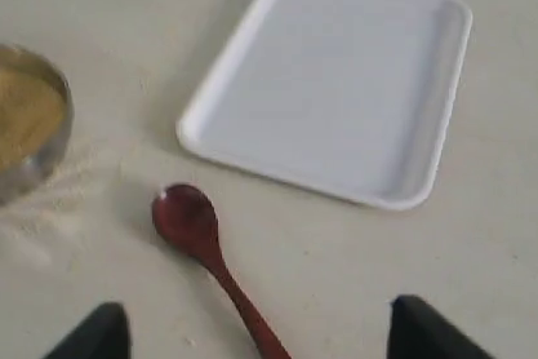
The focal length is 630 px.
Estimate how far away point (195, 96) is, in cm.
50.3
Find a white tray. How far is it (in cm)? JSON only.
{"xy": [328, 94], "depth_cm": 51.9}
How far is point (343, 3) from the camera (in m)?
0.60
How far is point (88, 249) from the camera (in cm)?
42.1
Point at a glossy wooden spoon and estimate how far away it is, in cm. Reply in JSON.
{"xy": [185, 217], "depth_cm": 42.6}
